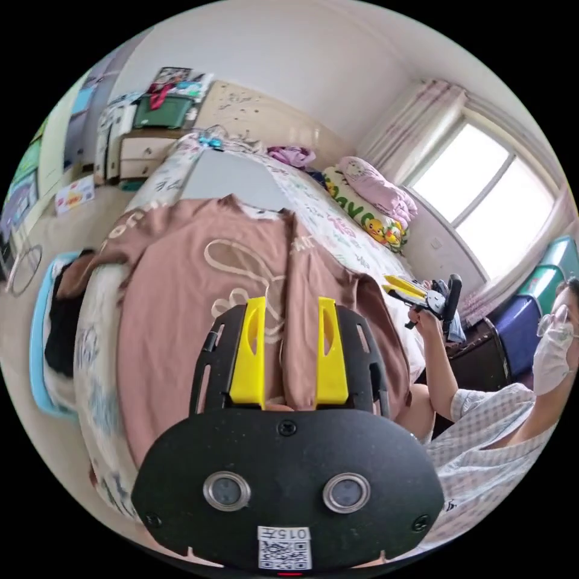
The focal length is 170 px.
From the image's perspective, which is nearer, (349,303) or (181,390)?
(181,390)

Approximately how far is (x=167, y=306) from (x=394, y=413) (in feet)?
1.96

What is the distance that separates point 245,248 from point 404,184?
2.27 metres

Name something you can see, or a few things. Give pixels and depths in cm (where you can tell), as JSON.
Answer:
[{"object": "blue basket", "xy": [39, 338]}, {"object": "brown long sleeve", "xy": [181, 289], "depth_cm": 27.4}, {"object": "masked person", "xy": [518, 398]}]

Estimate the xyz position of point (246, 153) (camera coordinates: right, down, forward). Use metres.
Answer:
(-0.401, -1.257, 1.160)

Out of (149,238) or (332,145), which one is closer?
(149,238)

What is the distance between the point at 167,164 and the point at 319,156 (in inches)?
76.42

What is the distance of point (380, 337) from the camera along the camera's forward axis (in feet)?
1.54

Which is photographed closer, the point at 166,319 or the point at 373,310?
the point at 166,319

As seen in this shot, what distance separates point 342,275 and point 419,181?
2.20m

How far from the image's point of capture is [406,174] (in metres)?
1.40

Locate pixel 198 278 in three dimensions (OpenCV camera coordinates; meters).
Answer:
(-0.184, -0.034, 0.306)

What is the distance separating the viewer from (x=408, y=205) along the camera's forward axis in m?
1.13

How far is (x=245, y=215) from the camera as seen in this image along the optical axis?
0.51m

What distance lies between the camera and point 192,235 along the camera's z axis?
0.35 metres

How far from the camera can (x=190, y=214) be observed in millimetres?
395

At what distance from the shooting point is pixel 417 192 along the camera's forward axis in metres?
1.51

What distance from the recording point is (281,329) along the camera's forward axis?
33.4 centimetres
